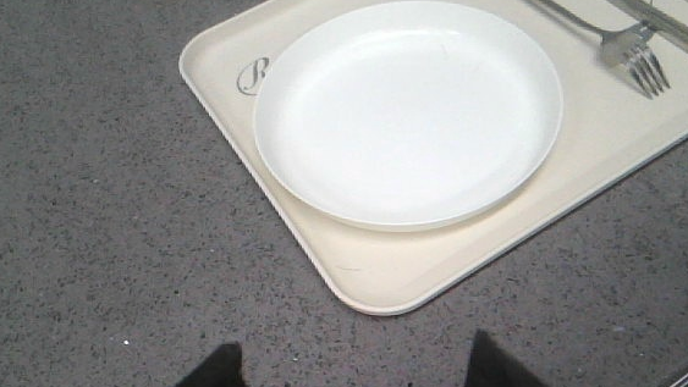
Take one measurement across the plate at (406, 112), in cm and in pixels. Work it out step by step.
Actual span: about 18.2 cm
Opposite edges: (254, 115), (561, 115)
Apparent span = 561 - 254 = 307 px
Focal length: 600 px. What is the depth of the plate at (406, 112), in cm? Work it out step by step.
Depth = focal length * actual span / apparent span = 600 * 18.2 / 307 = 35.6 cm
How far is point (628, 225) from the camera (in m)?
0.320
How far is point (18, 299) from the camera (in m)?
0.339
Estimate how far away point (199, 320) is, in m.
0.318
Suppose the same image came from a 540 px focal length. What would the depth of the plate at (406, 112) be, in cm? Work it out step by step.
Depth = focal length * actual span / apparent span = 540 * 18.2 / 307 = 32.0 cm
